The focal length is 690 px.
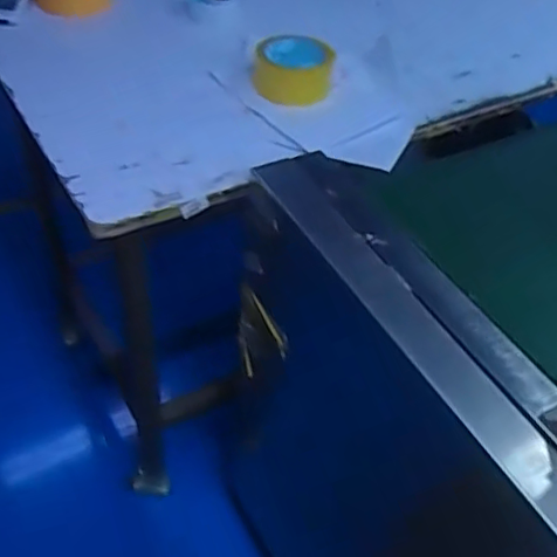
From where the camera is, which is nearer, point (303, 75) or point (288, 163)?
point (288, 163)

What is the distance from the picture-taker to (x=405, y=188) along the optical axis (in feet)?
2.60

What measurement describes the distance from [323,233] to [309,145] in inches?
6.19

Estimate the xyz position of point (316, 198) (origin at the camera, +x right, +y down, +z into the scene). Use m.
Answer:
(0.040, -0.085, 0.734)

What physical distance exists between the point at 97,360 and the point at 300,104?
3.091 ft

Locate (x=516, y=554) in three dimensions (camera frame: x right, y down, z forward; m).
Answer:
(0.324, 0.375, 0.926)

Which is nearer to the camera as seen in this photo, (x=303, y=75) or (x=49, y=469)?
(x=303, y=75)

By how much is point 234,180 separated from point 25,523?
49.45 inches

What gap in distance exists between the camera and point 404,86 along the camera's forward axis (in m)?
0.90

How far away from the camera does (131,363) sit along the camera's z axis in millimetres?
1578

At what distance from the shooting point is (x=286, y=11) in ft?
3.47

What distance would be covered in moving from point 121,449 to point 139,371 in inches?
8.29

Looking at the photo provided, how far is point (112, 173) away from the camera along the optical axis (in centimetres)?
76.6

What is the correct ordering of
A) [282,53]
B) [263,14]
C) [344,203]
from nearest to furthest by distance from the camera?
[344,203]
[282,53]
[263,14]

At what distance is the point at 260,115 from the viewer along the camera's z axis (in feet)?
2.77

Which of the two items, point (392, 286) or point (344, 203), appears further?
point (344, 203)

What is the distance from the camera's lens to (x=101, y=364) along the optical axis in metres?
1.60

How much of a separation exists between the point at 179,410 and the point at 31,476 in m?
0.76

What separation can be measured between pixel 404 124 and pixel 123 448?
1.11 meters

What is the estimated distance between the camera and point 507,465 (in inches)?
21.97

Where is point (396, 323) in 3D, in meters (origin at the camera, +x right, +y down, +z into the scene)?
(0.106, 0.041, 0.621)

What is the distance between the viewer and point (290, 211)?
2.359 feet

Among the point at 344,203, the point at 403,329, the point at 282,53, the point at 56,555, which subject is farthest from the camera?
the point at 56,555
